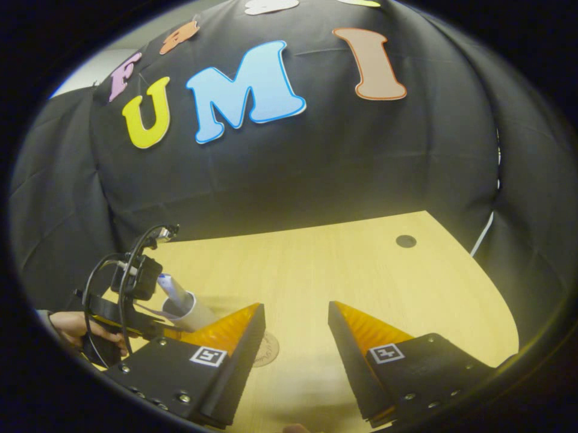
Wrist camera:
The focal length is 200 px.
what is distance of pixel (350,99) to the camera
[mm] A rough figure will do.
The camera sees pixel (350,99) at a depth of 393 millimetres.
I want to know how far pixel (239,127) is from the camera. [mm] A rough figure will do.
The estimated depth of pixel (239,127) from the camera is 488 millimetres.
I'd like to know the distance between pixel (239,127) and pixel (350,99). [mm] A rough figure will do.
Pixel (239,127) and pixel (350,99) sit about 314 millimetres from each other.
Is pixel (401,136) nearer than 650 millimetres to the camera or not? (yes/no)
yes
depth from camera for pixel (332,132)
[mm] A rough figure will do.
The z-distance from the camera to pixel (332,132) is 454 millimetres.
How far back from pixel (408,95) is pixel (266,242) along the optical axis, in mm? A rough figure will do.
From the camera, pixel (266,242) is more distant than pixel (408,95) by 249 millimetres.
Pixel (341,213): more than 270 millimetres from the lens or not? (yes/no)
yes
